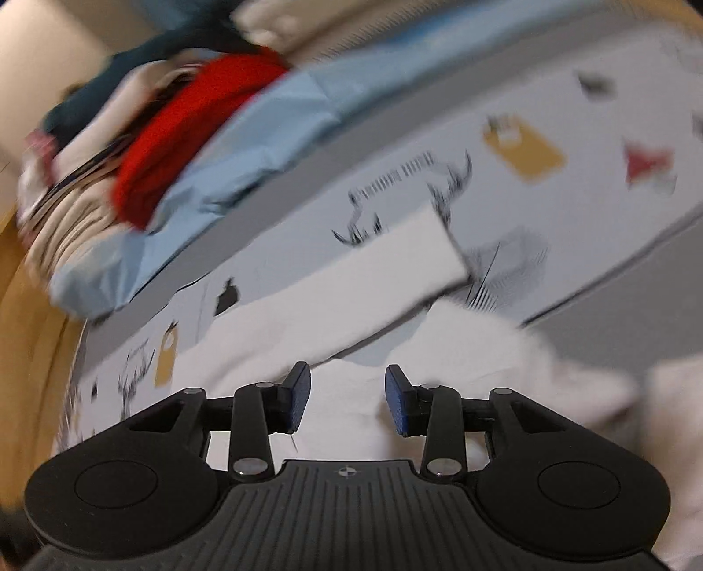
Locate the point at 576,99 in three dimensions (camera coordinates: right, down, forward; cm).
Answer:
(29.0, -24.4, 30.1)

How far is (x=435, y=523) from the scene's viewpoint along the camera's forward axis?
0.042 metres

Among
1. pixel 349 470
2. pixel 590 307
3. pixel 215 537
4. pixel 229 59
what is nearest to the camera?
pixel 215 537

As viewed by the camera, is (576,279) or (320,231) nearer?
(576,279)

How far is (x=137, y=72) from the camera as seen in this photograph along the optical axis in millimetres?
586

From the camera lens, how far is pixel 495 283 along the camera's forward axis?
0.863 ft

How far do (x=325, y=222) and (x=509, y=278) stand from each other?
278 mm

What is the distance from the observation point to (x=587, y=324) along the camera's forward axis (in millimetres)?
197

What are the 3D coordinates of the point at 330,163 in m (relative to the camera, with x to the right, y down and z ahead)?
(-0.036, -0.213, 0.549)

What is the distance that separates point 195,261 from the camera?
2.224 ft

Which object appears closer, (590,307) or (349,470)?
(349,470)

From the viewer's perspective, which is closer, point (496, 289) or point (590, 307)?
point (590, 307)

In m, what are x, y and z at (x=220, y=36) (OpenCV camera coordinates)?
(-0.330, -0.635, 0.610)

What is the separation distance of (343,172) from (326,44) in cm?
75.2

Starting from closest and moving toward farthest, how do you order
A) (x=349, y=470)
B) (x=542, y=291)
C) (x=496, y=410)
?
1. (x=349, y=470)
2. (x=496, y=410)
3. (x=542, y=291)

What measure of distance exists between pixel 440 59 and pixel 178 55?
2.194 ft

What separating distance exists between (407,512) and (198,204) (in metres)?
0.778

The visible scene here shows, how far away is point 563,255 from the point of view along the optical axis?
0.770ft

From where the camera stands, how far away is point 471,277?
11.01 inches

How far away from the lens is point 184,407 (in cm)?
7.7

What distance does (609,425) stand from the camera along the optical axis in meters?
0.149

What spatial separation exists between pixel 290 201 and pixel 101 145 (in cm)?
66.0
